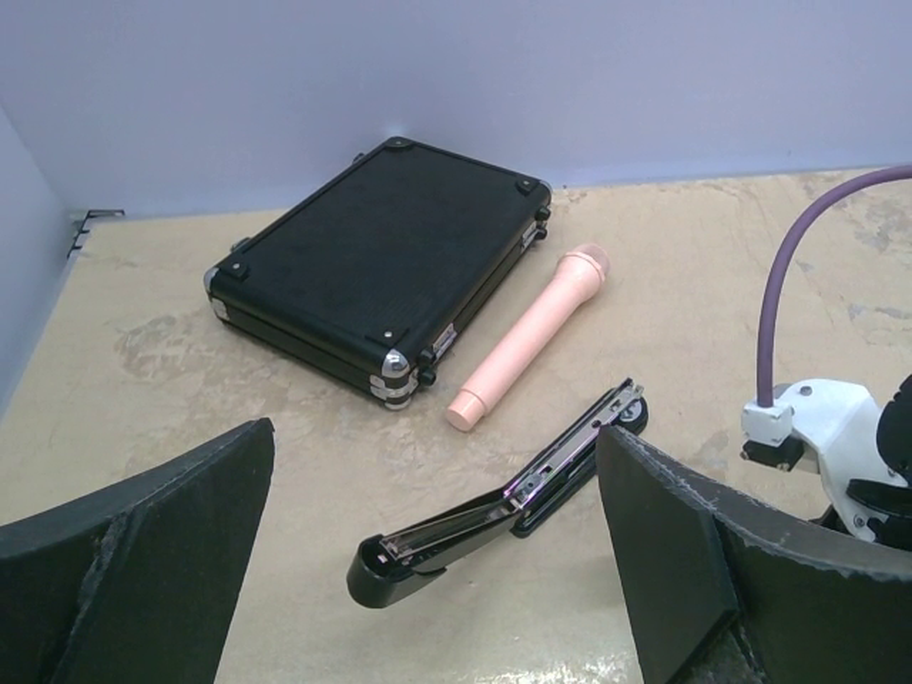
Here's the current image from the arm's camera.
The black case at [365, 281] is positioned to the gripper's left.
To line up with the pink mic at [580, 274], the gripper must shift right.
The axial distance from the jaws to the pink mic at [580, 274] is 31.1 centimeters.
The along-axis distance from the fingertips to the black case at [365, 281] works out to 27.2 centimeters.
